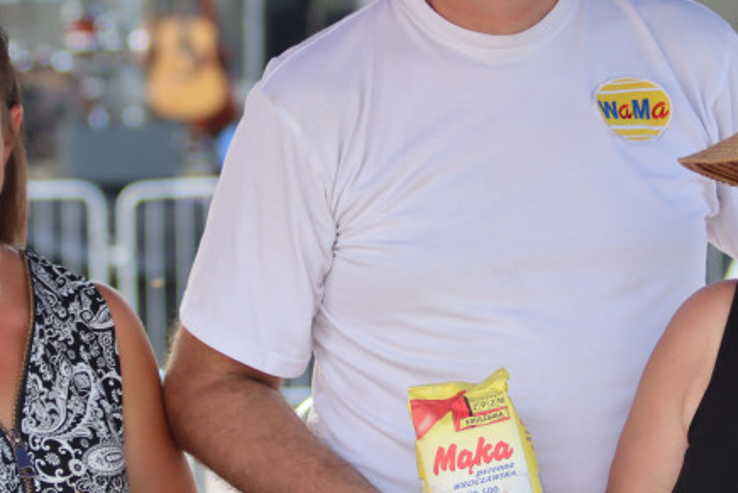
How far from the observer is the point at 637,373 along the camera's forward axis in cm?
258

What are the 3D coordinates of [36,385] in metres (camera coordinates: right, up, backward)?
(-0.49, -0.20, -2.51)

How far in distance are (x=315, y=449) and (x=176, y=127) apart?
7704mm

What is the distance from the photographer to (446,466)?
87.5 inches

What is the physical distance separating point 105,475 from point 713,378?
0.89m

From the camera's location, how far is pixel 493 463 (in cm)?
221

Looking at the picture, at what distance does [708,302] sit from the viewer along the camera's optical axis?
7.86ft

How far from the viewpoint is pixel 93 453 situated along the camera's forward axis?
2501 millimetres

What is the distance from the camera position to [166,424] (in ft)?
8.91

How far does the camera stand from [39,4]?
14.2 metres

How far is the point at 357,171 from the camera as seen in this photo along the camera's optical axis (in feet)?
8.70

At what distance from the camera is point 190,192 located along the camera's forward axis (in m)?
8.66

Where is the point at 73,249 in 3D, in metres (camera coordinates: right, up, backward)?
(-1.51, -0.02, -8.73)

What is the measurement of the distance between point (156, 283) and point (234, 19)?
7426mm

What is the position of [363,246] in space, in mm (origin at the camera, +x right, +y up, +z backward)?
(-9, 0, -2636)
